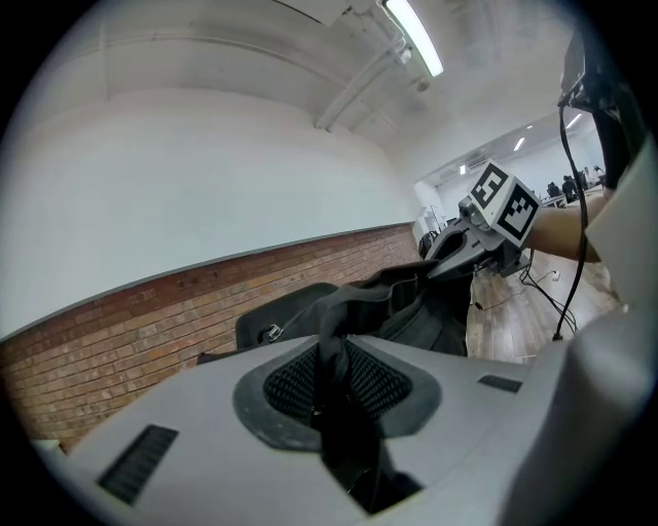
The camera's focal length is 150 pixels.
Comparing the spot at pixel (346, 152) and the spot at pixel (260, 276), the smaller distance from the camera belongs to the spot at pixel (260, 276).
The estimated depth of the spot at pixel (417, 159) from the camera is 2.16 metres.
Comparing the spot at pixel (394, 253) with the spot at pixel (334, 289), the nearer to the camera is the spot at pixel (334, 289).
In camera coordinates, the spot at pixel (441, 159) has a depth of 1.90 metres.
The spot at pixel (284, 127) lies at roughly 1.09 metres from the camera.
